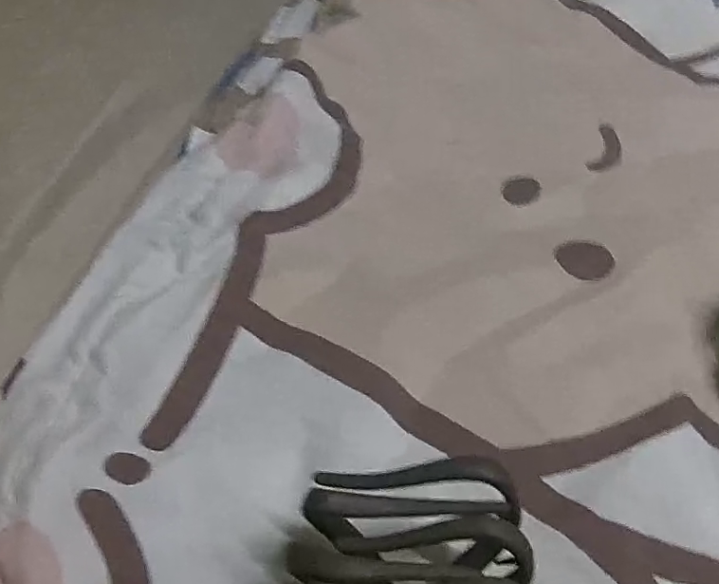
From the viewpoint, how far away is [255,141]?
29.2cm

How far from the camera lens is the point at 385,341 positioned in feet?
0.818

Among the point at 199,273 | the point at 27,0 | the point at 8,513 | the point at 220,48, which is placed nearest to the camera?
the point at 8,513

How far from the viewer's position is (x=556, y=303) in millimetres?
262

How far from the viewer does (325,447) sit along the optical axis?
219 mm

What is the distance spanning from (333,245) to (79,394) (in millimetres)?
114

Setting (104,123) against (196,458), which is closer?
(196,458)

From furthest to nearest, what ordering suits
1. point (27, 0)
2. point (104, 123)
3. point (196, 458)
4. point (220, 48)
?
point (27, 0) → point (220, 48) → point (104, 123) → point (196, 458)

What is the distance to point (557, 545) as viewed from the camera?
197 millimetres

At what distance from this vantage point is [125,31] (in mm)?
436

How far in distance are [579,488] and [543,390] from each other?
1.50 inches

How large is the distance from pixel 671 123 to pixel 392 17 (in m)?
0.158

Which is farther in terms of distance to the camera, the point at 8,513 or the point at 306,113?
the point at 306,113

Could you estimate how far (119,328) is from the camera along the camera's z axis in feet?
0.775

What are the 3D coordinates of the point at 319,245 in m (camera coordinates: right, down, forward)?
(-0.016, -0.019, 0.280)

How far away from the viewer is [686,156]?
327 mm

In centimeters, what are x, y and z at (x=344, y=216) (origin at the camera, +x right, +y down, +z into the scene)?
(-0.6, -3.1, 29.2)

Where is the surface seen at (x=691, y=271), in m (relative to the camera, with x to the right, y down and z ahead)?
(0.137, -0.013, 0.274)

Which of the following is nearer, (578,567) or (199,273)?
(578,567)

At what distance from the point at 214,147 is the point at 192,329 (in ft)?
0.284

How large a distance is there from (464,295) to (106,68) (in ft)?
0.926

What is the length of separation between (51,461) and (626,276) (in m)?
0.221

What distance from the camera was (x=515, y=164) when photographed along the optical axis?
1.056 feet
